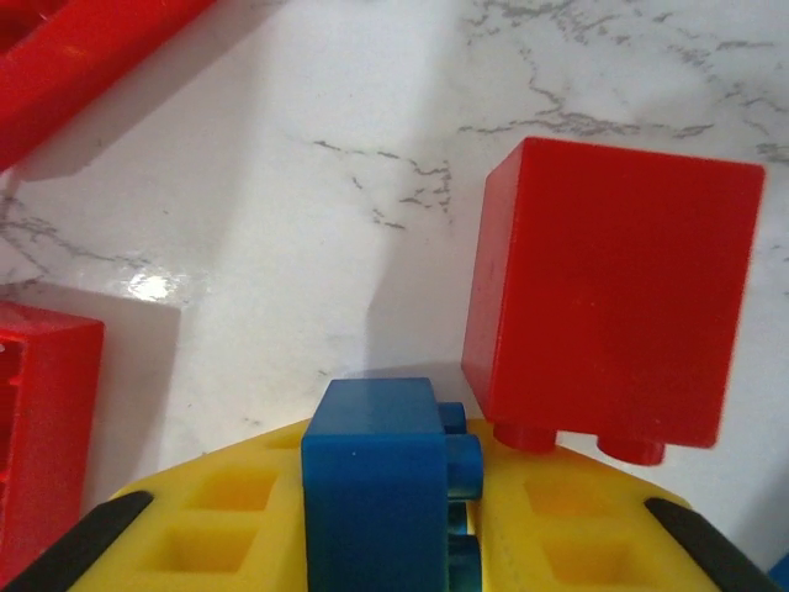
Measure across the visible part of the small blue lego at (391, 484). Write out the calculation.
Actual span ≈ 2.5 cm
Endpoints: (302, 484), (482, 484)
Span in the image = 482 - 302 = 180 px
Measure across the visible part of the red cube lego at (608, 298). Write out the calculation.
Actual span ≈ 3.8 cm
Endpoints: (590, 435), (629, 149)
Span in the image = sqrt((629 - 590)^2 + (435 - 149)^2) = 289 px
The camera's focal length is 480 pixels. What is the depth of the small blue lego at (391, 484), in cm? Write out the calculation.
Depth = focal length * actual span / span in the image = 480 * 2.5 / 180 = 6.7 cm
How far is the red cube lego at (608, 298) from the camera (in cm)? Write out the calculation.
Depth = focal length * actual span / span in the image = 480 * 3.8 / 289 = 6.3 cm
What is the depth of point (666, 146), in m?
0.092
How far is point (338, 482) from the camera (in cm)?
6.5
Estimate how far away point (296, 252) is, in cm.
9.5
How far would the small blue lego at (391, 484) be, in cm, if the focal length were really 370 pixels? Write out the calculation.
Depth = focal length * actual span / span in the image = 370 * 2.5 / 180 = 5.1 cm
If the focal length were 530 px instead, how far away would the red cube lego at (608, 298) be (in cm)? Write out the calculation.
Depth = focal length * actual span / span in the image = 530 * 3.8 / 289 = 7.0 cm
